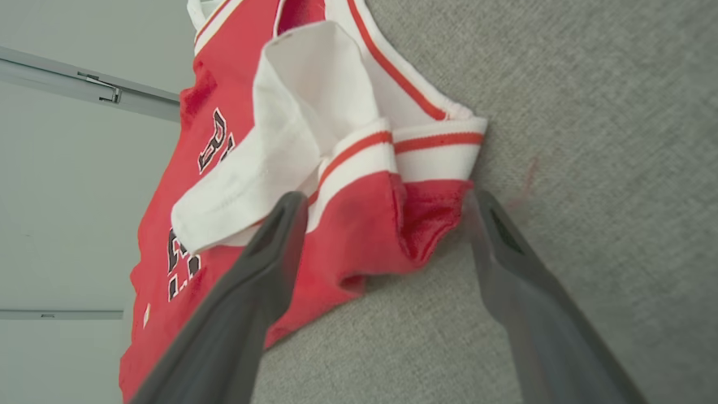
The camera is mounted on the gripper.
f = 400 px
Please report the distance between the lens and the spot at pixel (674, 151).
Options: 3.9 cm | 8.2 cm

8.2 cm

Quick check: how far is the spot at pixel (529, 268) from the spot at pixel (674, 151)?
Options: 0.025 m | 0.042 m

0.042 m

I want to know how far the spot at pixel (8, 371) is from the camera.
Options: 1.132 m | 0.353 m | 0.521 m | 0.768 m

1.132 m

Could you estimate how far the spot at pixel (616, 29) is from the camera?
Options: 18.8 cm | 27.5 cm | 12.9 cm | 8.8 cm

8.8 cm

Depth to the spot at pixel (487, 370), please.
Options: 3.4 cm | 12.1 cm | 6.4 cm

12.1 cm

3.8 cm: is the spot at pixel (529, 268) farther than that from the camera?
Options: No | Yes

Yes

